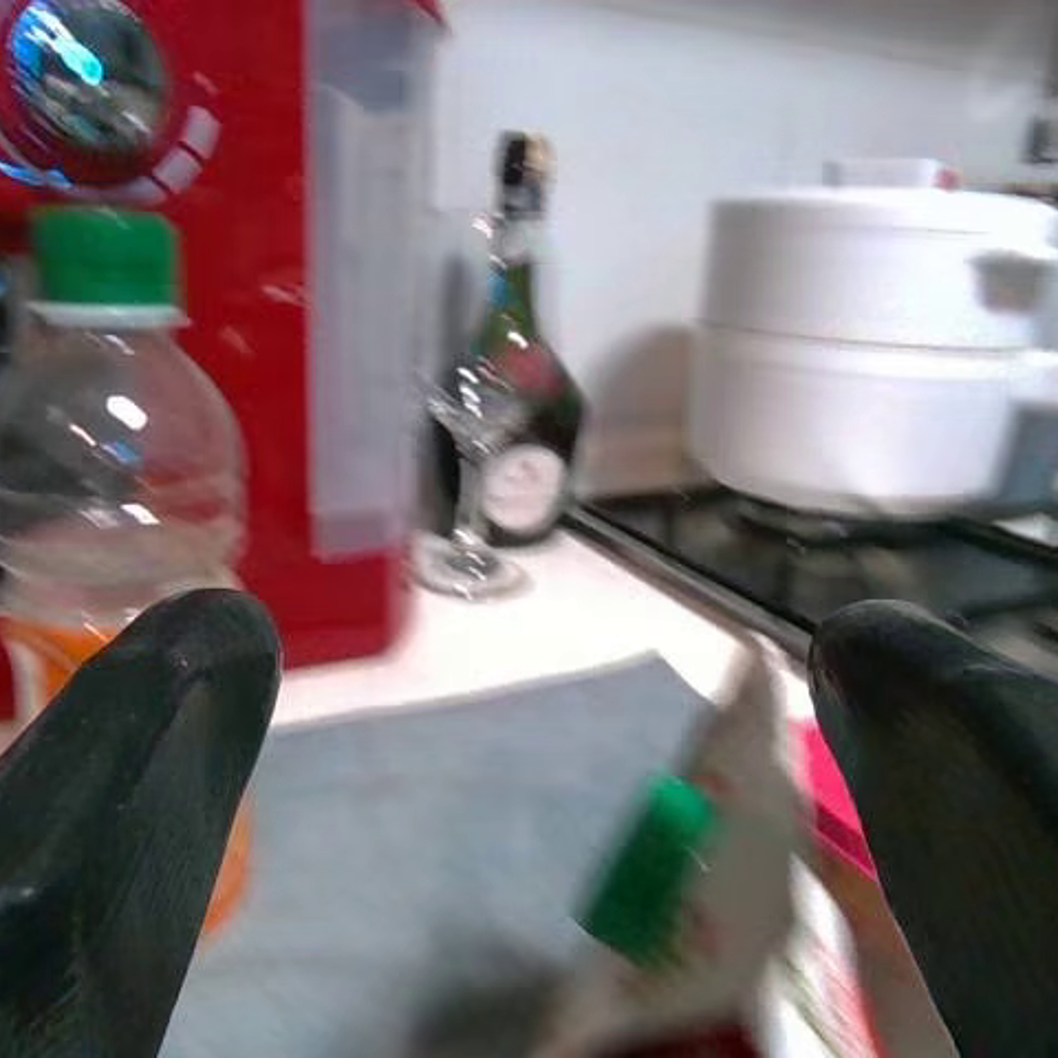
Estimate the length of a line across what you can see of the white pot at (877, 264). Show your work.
Physical size ≈ 16.7 cm
Opposite edges: (712, 251), (1041, 277)
Apparent size = √((1041 − 712)² + (277 − 251)²) = 330 px
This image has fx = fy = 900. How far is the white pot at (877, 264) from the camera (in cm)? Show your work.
Distance = focal length × physical size / apparent size = 900 × 16.7 / 330 = 45.5 cm
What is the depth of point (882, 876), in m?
0.086
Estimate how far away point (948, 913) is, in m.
0.074
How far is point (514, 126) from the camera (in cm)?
57.9
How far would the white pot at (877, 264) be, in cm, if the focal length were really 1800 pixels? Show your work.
Distance = focal length × physical size / apparent size = 1800 × 16.7 / 330 = 91.1 cm
